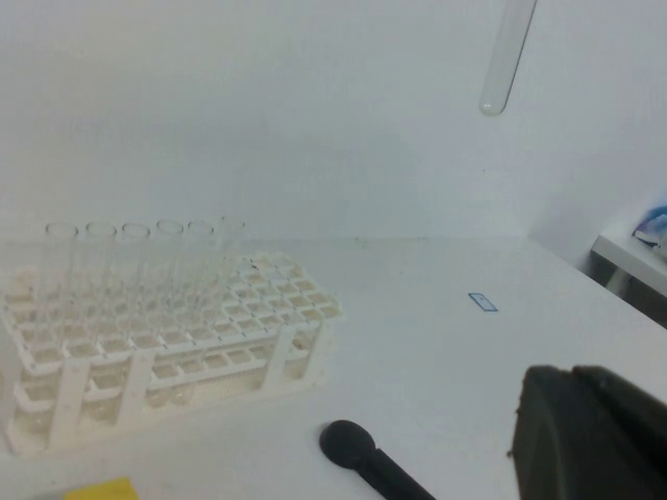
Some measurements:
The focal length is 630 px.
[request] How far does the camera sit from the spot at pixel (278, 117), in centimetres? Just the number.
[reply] 66.7
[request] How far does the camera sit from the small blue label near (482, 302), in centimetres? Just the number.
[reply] 79.3
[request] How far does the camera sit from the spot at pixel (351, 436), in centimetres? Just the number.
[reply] 47.0
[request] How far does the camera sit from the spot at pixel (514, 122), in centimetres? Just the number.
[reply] 83.8
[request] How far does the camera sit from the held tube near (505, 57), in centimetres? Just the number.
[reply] 76.8
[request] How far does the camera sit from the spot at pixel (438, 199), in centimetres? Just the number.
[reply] 85.3
